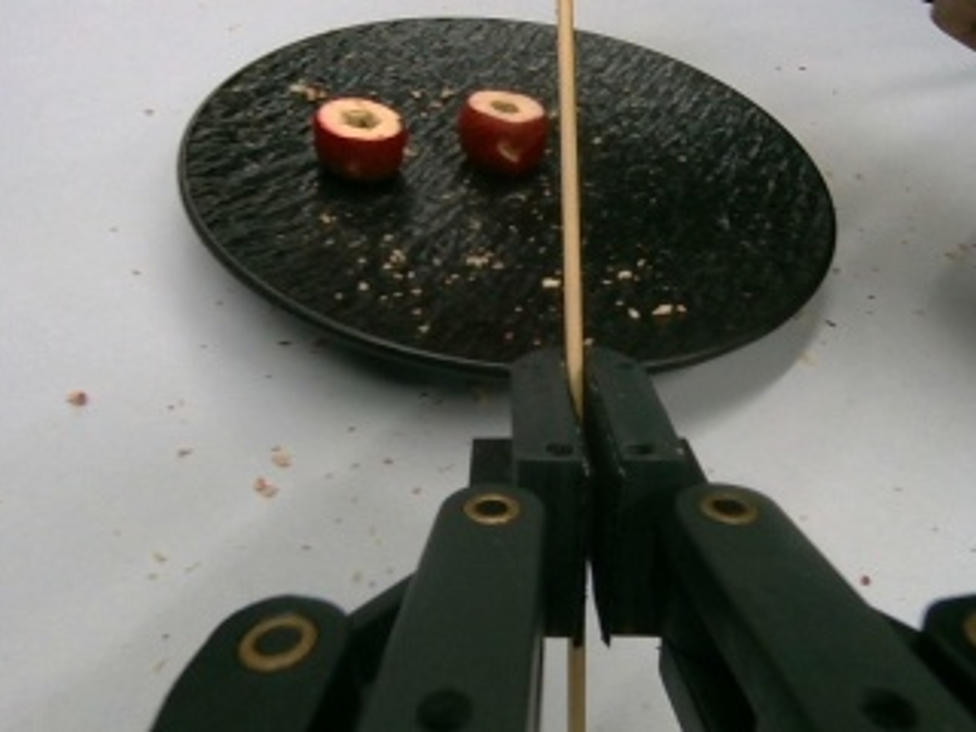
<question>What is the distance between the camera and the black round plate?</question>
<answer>19.0 centimeters</answer>
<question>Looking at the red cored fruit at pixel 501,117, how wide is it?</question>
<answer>2.9 centimeters</answer>
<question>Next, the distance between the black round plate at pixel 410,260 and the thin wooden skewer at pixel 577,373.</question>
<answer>10.3 centimeters</answer>
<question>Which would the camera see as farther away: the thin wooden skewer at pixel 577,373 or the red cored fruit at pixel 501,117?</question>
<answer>The red cored fruit</answer>
